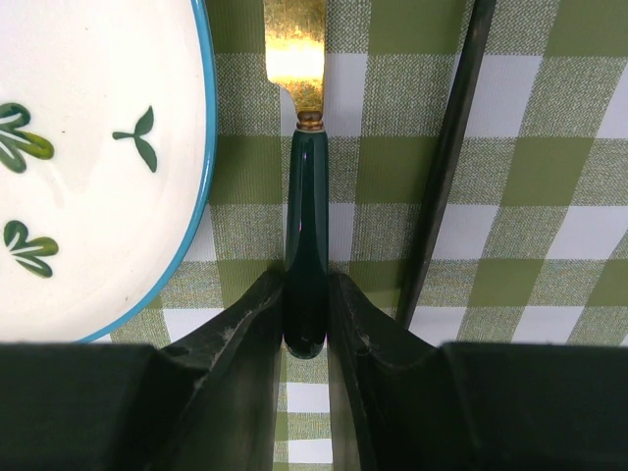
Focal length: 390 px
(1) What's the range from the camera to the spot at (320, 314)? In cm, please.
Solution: 13.1 centimeters.
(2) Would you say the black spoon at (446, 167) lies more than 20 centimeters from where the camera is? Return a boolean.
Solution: False
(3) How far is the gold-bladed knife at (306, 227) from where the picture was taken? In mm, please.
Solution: 118 millimeters.
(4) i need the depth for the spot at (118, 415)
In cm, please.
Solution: 3.2 centimeters.
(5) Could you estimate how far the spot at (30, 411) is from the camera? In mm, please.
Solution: 29 millimeters.
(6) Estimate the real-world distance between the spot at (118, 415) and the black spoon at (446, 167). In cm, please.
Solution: 11.1 centimeters.
